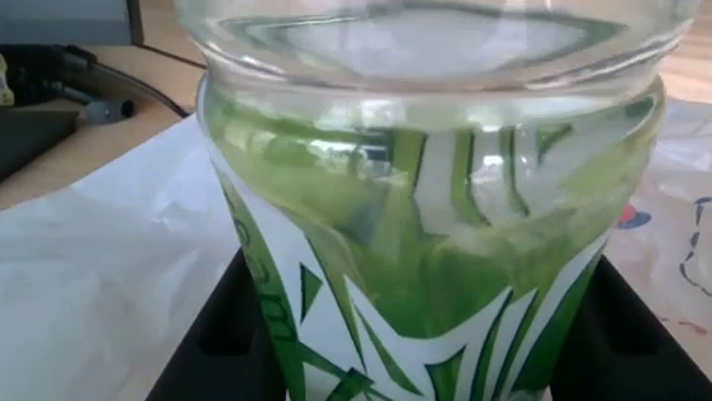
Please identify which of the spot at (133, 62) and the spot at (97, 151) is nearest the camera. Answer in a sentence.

Depth-wise, of the spot at (133, 62) and the spot at (97, 151), the nearer is the spot at (97, 151).

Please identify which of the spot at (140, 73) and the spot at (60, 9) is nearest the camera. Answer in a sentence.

Depth-wise, of the spot at (140, 73) and the spot at (60, 9), the nearer is the spot at (60, 9).

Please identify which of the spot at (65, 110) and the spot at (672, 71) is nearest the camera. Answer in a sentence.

Depth-wise, of the spot at (65, 110) and the spot at (672, 71), the nearer is the spot at (672, 71).

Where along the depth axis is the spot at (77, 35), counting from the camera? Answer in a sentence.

The estimated depth of the spot at (77, 35) from the camera is 13.3 inches.

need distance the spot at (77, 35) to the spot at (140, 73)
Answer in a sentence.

As the crow flies, the spot at (77, 35) to the spot at (140, 73) is 7.3 inches.

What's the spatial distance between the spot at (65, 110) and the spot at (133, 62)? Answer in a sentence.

As the crow flies, the spot at (65, 110) to the spot at (133, 62) is 3.3 inches.

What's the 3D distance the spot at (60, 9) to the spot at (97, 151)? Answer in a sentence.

The 3D distance between the spot at (60, 9) and the spot at (97, 151) comes to 5.6 inches.

